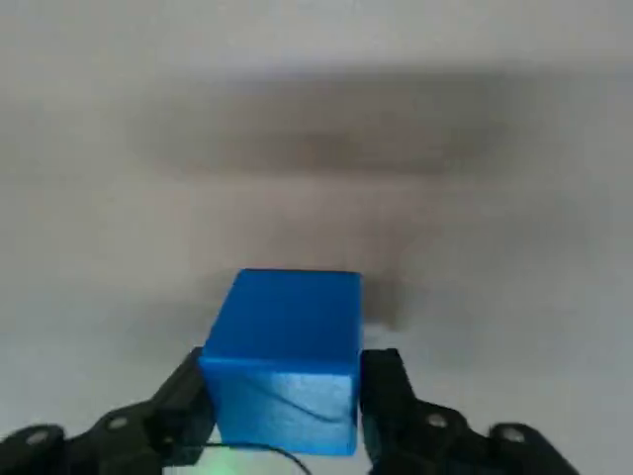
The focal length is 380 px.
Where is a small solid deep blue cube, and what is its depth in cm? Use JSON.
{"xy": [280, 358], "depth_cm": 11.4}
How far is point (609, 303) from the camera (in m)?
0.153
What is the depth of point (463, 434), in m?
0.096
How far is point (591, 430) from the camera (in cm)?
19.2
